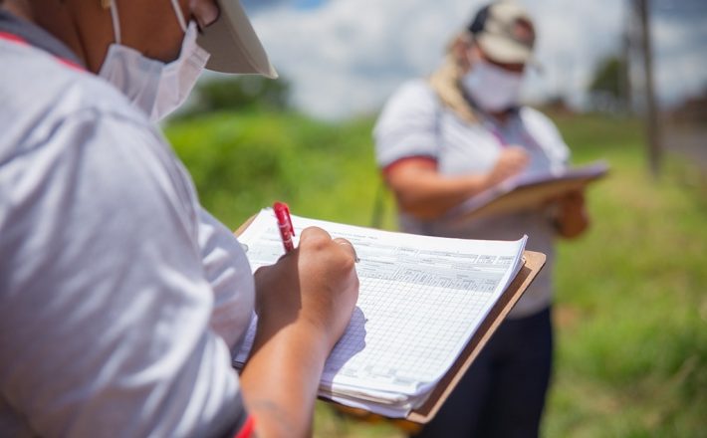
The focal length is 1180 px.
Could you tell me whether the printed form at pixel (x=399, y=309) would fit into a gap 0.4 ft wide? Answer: no
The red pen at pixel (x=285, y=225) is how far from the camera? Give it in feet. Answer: I'd say 4.2 ft.
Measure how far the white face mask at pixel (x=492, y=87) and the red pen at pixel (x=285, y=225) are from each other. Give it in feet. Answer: 3.8 ft or so.
